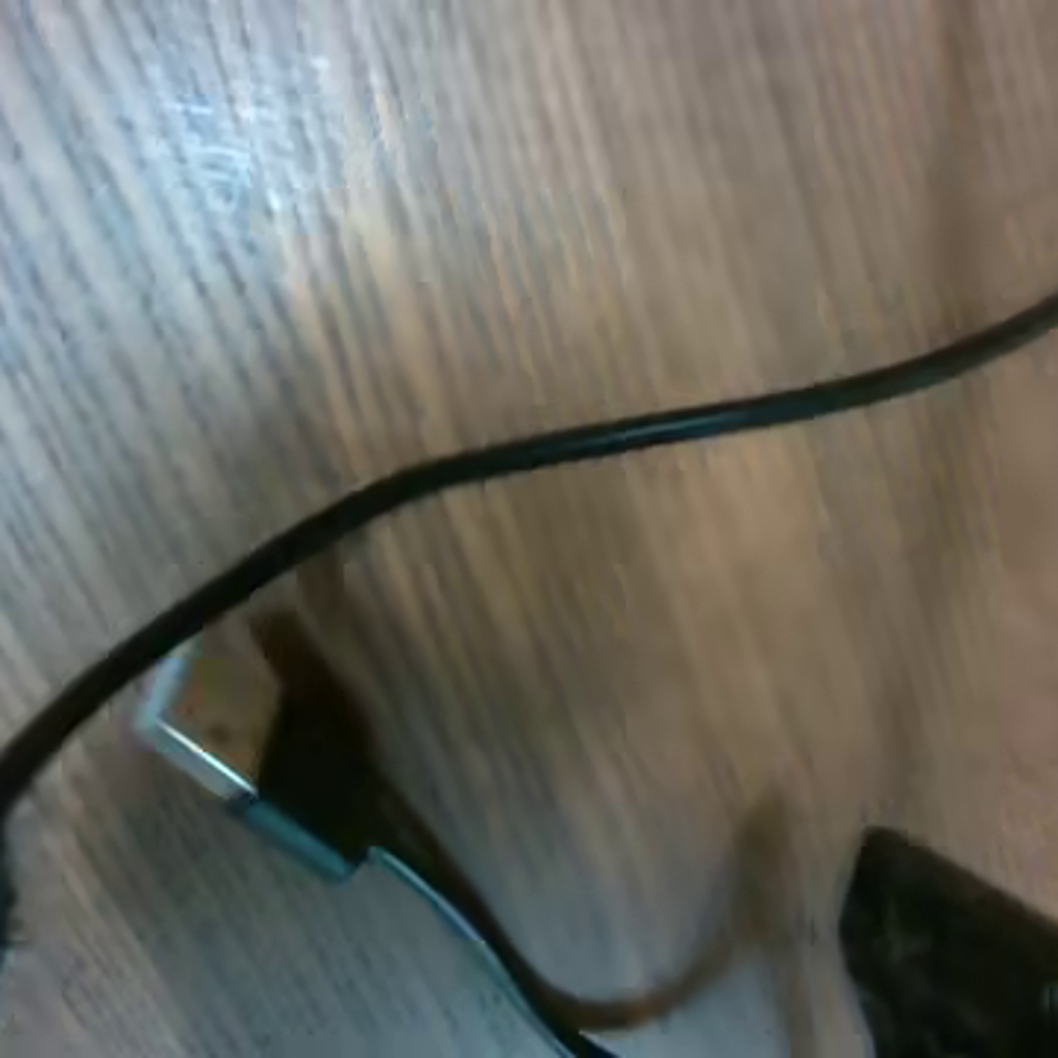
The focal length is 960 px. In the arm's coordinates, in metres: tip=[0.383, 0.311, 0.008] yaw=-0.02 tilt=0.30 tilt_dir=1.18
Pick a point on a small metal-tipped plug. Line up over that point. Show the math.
Small metal-tipped plug: pixel (227, 747)
Spot straight below the gripper: (414, 789)
Gap right in the image ≈ -0.019 m
Gap up in the image ≈ 0.013 m
Image right, in the arm's axes = (cos(yaw), sin(yaw)) = (cos(-0.02), sin(-0.02)) = (1.000, -0.020)
Image up, in the arm's axes = (-sin(yaw), cos(yaw)) = (0.020, 1.000)
Move = gap right × image right + gap up × image up = -0.019 × (1.000, -0.020) + 0.013 × (0.020, 1.000) = (-0.019, 0.013) m
New position = tip + move = (0.383, 0.311) + (-0.019, 0.013) = (0.364, 0.324) m
Length of the move = √((-0.019)² + 0.013²) = 0.023 m
Lined up already (within 0.02 m)? 0.023 ≥ 0.02, so no
